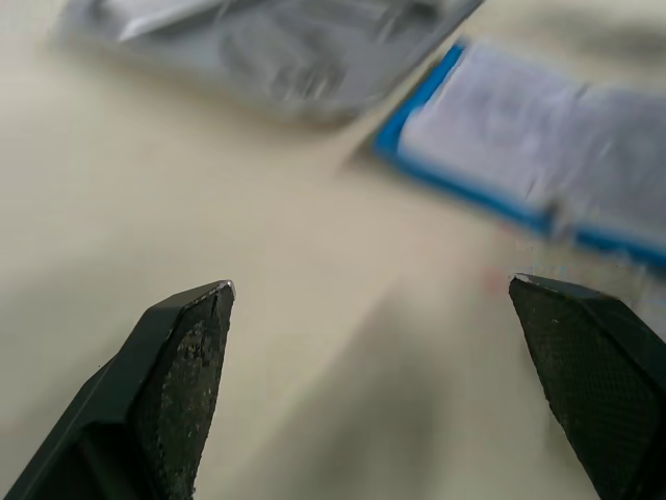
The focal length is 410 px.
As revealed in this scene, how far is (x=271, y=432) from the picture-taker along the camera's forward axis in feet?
0.371

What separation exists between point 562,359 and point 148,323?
0.255 ft

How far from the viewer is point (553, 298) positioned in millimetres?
83

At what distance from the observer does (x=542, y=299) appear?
0.288 ft

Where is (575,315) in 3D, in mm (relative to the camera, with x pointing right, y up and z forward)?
(45, -13, 75)

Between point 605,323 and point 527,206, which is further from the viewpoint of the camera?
point 527,206

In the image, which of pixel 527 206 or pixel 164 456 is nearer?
pixel 164 456

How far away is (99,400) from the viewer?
5.6 cm

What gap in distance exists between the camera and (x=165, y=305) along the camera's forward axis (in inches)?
3.00

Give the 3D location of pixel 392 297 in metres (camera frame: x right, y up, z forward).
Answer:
(0.022, -0.019, 0.152)

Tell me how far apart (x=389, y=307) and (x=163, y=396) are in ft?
0.325

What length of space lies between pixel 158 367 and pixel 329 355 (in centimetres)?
8.0

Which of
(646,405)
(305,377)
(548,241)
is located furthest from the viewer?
(548,241)

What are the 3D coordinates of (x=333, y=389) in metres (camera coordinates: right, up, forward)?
(0.000, -0.044, 0.127)

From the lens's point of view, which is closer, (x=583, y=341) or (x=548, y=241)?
(x=583, y=341)

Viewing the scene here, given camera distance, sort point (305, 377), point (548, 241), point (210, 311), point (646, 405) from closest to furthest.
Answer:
point (646, 405), point (210, 311), point (305, 377), point (548, 241)

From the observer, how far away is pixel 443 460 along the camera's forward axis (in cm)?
11.2

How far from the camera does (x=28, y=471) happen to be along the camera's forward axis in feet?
0.174

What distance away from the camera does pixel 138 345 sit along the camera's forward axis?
2.57 inches

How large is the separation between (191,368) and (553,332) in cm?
7.1

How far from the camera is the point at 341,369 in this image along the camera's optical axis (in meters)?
0.131

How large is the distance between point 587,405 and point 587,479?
0.040 metres

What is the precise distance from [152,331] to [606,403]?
7.6cm
